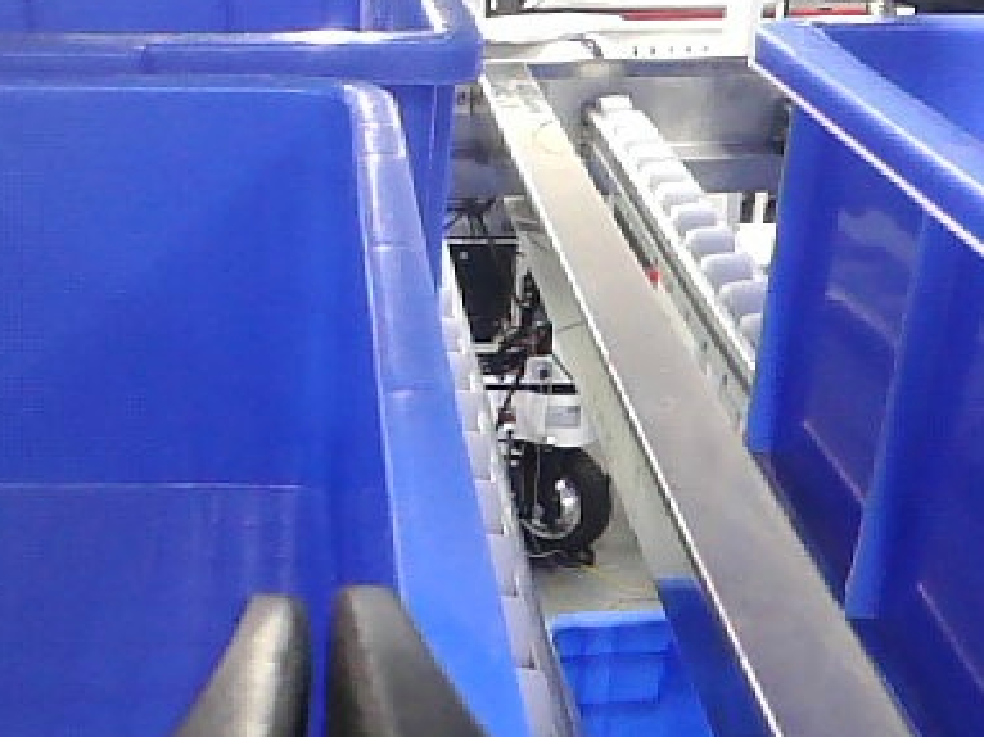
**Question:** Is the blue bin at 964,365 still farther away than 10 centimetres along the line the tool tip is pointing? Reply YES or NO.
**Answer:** YES.

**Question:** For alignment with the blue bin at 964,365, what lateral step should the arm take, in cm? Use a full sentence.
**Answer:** Lining my fingers up with the blue bin at 964,365 takes a sideways move of 18.0 centimetres to the right.

